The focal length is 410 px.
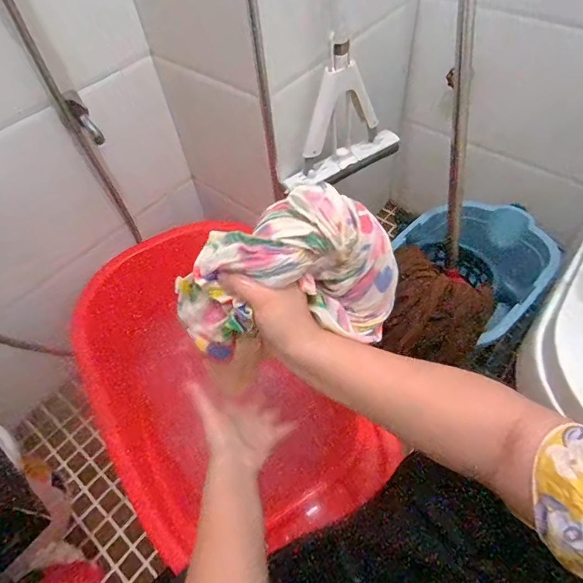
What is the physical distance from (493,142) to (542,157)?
0.401 ft

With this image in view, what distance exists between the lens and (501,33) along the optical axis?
0.856 meters

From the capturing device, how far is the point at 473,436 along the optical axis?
36.5 centimetres

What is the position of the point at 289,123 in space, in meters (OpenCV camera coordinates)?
(-0.004, -0.307, 0.746)

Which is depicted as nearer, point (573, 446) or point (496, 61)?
point (573, 446)

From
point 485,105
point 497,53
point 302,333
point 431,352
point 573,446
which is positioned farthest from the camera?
point 485,105

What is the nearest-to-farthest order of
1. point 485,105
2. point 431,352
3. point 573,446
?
point 573,446
point 431,352
point 485,105

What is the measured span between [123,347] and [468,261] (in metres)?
0.724

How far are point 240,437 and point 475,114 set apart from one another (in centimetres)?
97.1

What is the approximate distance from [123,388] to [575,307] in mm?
809

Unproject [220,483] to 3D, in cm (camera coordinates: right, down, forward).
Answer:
(-7.6, 20.5, 44.2)

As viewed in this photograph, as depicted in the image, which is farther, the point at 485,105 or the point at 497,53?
the point at 485,105

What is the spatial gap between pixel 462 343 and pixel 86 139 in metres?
0.778

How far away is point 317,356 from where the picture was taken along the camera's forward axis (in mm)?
397

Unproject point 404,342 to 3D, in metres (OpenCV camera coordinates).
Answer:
(0.208, 0.093, 0.752)

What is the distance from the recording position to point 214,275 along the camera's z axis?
394 mm

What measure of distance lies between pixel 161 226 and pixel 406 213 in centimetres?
75.0

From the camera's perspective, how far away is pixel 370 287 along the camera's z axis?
1.326ft

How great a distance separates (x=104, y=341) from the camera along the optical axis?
0.846 m

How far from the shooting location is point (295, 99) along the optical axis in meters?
0.719

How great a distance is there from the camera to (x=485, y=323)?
2.510ft

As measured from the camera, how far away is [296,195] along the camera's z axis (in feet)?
1.215

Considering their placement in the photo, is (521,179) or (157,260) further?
(521,179)
